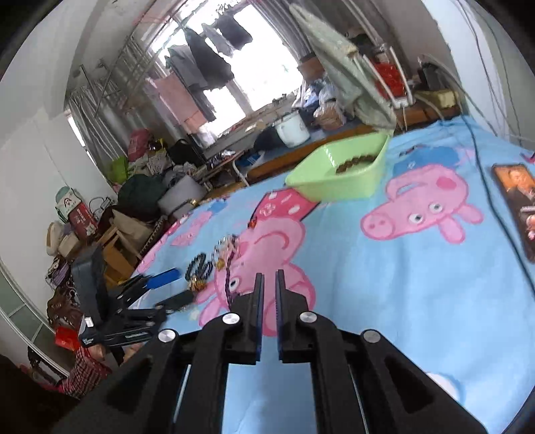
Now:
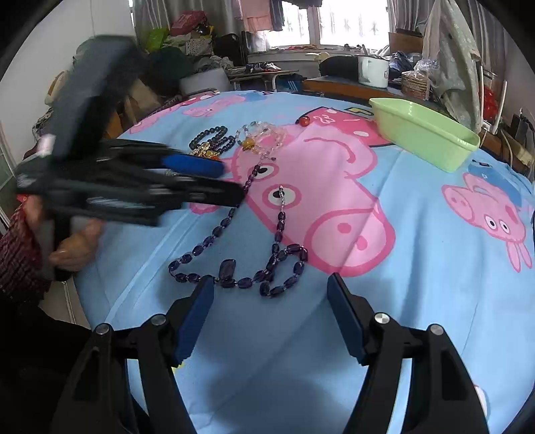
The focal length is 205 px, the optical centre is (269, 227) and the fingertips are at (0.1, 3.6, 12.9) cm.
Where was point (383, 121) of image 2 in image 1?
[302, 191]
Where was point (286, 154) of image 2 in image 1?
[244, 262]
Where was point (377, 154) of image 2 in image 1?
[305, 225]
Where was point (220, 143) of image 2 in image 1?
[203, 270]
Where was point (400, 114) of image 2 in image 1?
[307, 183]
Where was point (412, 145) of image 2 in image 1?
[332, 195]
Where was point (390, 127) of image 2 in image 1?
[309, 193]
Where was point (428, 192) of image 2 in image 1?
[347, 236]
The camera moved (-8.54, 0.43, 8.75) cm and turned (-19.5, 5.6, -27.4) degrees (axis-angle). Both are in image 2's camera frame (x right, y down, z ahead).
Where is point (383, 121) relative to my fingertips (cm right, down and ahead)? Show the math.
In image 1: (302, 191)
Lens distortion: too large to triangulate
Estimated depth: about 22.5 cm
Right of the camera: about 15.9 cm
Down from the camera: about -14.9 cm
From the fingertips = (right, down, depth) - fingertips = (15.9, -14.9, 22.5) - (0.1, 3.6, 12.9) = (15.8, -18.5, 9.6) cm
Would the fingertips close on that exact spot? no
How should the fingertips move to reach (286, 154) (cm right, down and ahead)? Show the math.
In image 1: (244, 262)
Lens distortion: small
With the camera's turn undone = (244, 262) rotated by (19.5, -5.6, 27.4) degrees = (227, 173)
Shift in x = 227 - 286 = -59 px
Pixels from centre = 227 - 269 = -42 px
Depth = (focal length * move right - pixels from centre * move ahead) / shift = (205 * (-8.54) - (-42) * 8.75) / (-59) = (-1750.7 - (-367.5)) / (-59) = -1383.2 / (-59) = 23.4 cm
Right of the camera: about 2.0 cm
Down from the camera: about -8.8 cm
From the fingertips = (right, down, depth) - fingertips = (2.0, -8.8, 23.4) - (0.1, 3.6, 12.9) = (1.9, -12.4, 10.5) cm
Would the fingertips close on that exact spot? no
